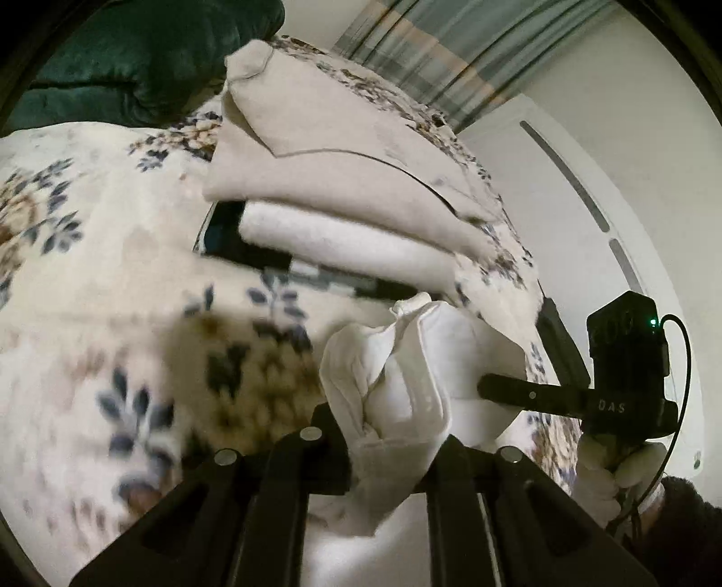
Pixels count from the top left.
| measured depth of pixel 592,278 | 72.3 cm |
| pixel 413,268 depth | 29.3 cm |
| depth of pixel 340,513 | 9.3 cm |
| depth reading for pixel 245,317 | 21.7 cm |
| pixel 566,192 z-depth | 83.0 cm |
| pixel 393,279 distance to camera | 30.2 cm |
